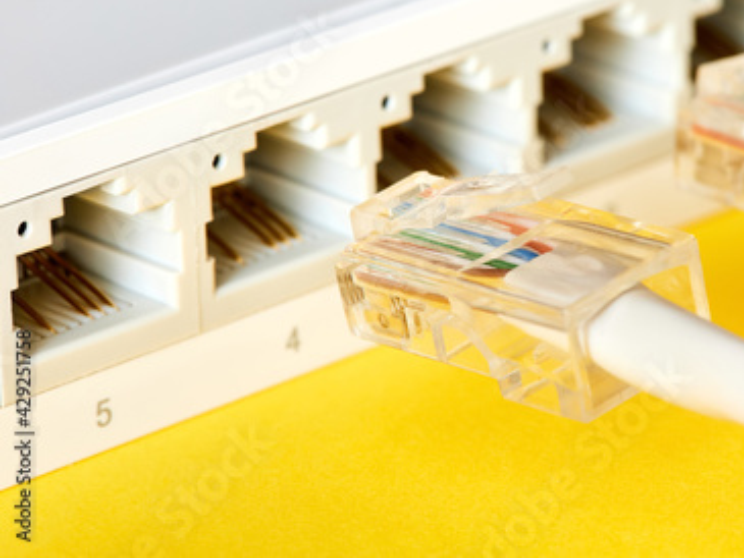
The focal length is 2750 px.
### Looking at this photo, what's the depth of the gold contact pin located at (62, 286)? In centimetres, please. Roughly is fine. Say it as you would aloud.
seventeen centimetres

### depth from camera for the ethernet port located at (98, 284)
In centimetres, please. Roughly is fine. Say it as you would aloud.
seventeen centimetres

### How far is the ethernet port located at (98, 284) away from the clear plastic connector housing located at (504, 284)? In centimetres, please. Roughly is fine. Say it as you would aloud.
three centimetres

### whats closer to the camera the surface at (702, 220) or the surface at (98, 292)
the surface at (98, 292)

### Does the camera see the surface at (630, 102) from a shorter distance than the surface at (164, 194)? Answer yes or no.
no

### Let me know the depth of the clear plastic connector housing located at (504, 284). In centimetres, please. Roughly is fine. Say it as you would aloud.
sixteen centimetres

